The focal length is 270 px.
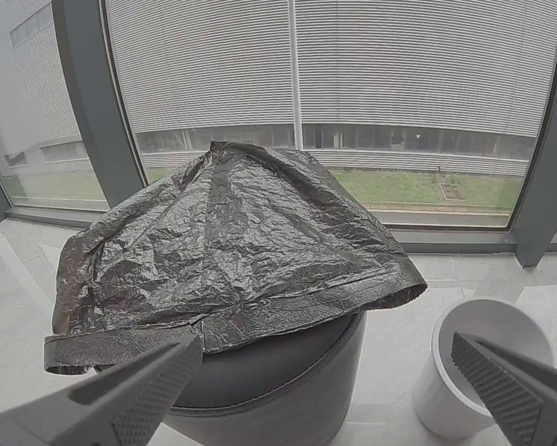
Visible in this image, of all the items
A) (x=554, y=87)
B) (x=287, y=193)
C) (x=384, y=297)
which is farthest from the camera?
(x=554, y=87)

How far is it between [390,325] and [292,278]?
1.751 feet

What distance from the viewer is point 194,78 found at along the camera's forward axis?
722mm

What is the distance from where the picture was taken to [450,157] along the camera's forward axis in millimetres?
671

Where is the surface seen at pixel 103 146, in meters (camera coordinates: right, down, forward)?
(-0.642, -0.264, 0.868)

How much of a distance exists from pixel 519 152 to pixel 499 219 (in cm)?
25.0

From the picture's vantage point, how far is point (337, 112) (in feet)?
2.25

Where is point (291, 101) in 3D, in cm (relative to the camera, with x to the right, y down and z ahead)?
(2.8, -34.0, 70.0)

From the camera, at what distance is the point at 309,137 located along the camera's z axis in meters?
0.75

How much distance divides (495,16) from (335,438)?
106.1 cm

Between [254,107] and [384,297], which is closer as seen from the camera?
[384,297]

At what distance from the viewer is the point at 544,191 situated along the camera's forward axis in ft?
1.75

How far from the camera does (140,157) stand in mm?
925

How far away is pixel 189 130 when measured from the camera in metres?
0.82

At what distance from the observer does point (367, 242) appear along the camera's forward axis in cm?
21.2

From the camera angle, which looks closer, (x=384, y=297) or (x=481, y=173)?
(x=384, y=297)

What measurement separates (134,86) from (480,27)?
1.05 metres

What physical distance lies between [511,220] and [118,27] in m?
1.47

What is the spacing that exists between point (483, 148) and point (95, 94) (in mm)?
1274

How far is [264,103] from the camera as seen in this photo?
721 mm

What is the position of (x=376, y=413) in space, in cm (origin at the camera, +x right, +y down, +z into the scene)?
(18.5, 39.6, 45.4)

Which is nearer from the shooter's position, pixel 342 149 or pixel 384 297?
pixel 384 297

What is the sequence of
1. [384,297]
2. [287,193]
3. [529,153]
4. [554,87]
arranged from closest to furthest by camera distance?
[384,297] → [287,193] → [554,87] → [529,153]
